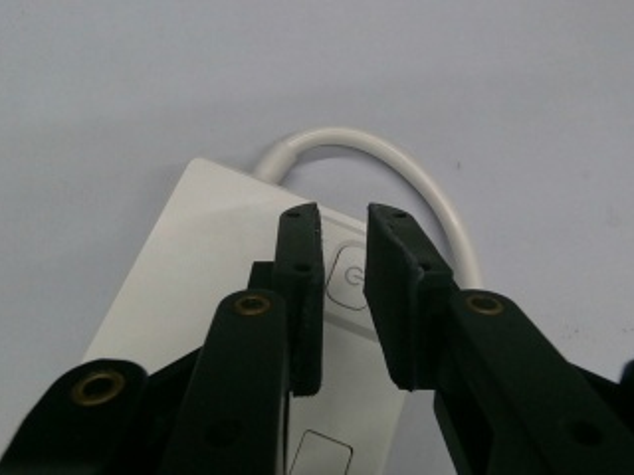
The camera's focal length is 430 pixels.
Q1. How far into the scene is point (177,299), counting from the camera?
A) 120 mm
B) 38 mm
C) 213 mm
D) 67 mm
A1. A)

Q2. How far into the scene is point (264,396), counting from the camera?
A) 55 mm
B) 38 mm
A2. A)

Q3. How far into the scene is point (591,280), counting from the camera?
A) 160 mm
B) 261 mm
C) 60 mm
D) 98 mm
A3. A)

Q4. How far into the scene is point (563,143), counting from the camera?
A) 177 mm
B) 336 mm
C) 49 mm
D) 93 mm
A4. A)

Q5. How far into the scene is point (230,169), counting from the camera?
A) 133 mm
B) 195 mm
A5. A)

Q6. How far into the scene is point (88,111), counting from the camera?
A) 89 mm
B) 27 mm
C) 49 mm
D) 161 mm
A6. D)

